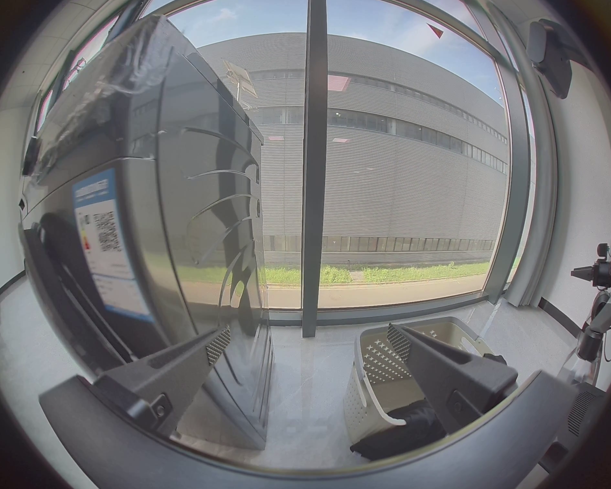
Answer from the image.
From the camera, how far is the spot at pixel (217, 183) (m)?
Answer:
0.182 meters
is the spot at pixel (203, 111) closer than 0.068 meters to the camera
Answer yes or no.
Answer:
no
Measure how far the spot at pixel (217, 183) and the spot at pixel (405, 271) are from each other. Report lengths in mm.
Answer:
959 millimeters
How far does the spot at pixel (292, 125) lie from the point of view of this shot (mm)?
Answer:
590 millimeters
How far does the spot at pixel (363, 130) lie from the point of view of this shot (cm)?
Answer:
61.5 centimeters
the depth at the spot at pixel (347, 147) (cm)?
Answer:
63.8 centimeters
